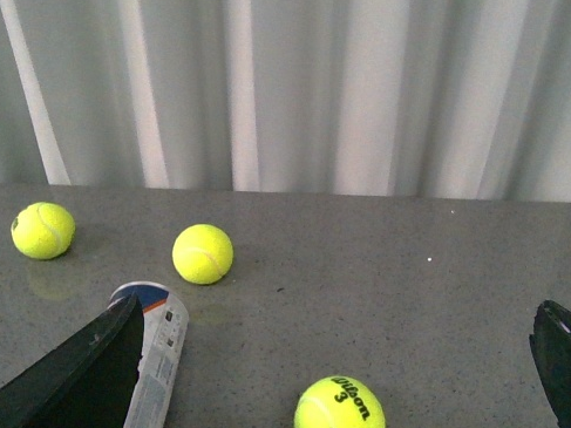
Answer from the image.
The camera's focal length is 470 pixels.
Is the can at (149, 369) or is the spot at pixel (413, 198) the farther one from the camera?

the spot at pixel (413, 198)

From this vantage point, how far off is the tennis ball at (339, 425)?

~322 millimetres

depth from camera for the spot at pixel (223, 221)

~656 millimetres

Guess how far the spot at pixel (82, 162) is from the lens.

~724 millimetres

Relative to the camera, is the spot at pixel (427, 9) nearer than the spot at pixel (253, 153)?

yes

Report the depth value at the spot at pixel (299, 124).

~688 millimetres

Depth to the spot at pixel (546, 122), please.

~685 millimetres

